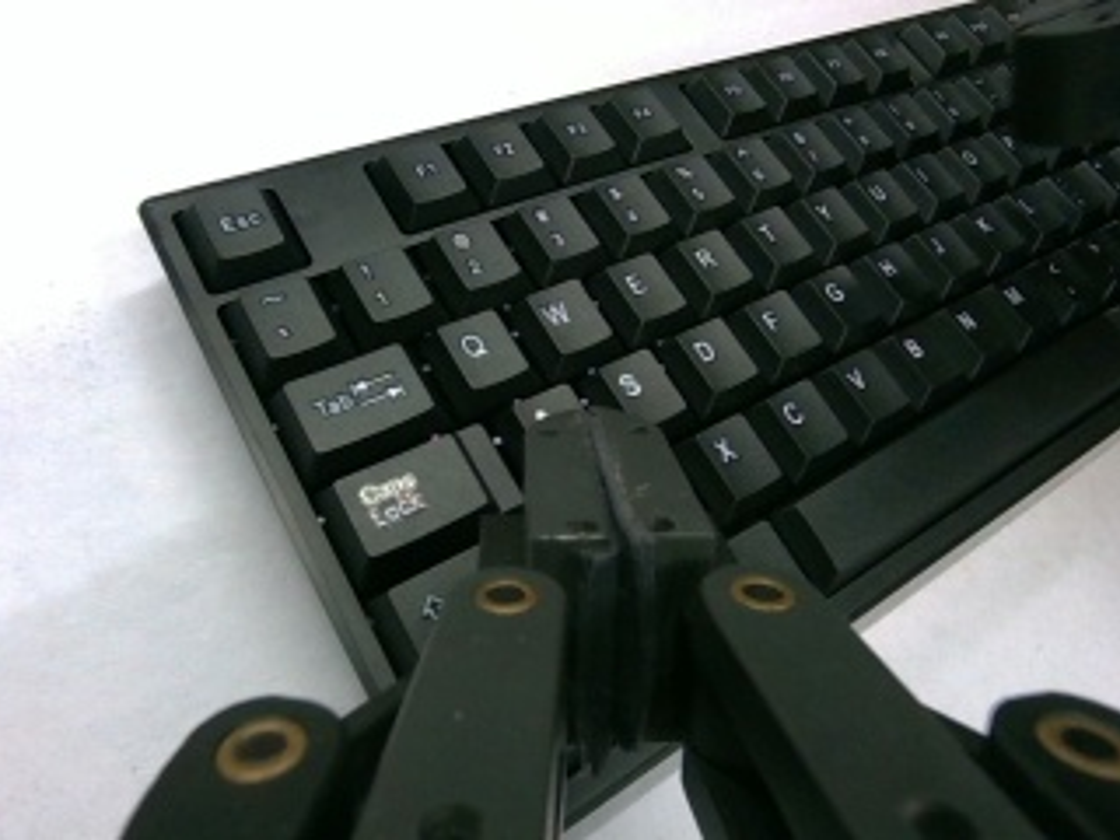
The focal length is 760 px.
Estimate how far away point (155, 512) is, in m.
0.131
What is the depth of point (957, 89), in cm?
21.1
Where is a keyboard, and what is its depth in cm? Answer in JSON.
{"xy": [754, 250], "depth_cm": 16.5}
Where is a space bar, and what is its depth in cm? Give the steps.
Pixel: (866, 512)
Endpoints: (945, 415), (986, 480)
Apparent size = sqrt((986 - 945)^2 + (480 - 415)^2) = 77 px
Real size ≈ 1.5 cm
Depth = focal length * real size / apparent size = 760 * 1.5 / 77 = 14.8 cm
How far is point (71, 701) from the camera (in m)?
0.115
